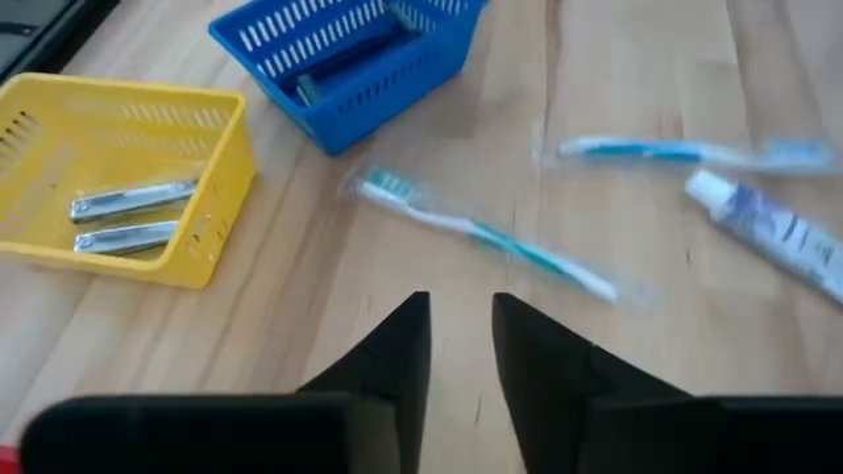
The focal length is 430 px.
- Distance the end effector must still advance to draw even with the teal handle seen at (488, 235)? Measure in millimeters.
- Looks like 137 millimeters.
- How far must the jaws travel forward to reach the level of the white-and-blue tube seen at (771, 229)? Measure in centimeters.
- About 12.5 centimeters.
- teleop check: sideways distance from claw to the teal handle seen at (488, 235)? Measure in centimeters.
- Roughly 2.6 centimeters right.
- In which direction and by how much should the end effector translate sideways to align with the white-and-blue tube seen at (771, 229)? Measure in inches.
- That's 7.1 inches right.
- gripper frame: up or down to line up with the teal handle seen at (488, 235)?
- You'd move down.
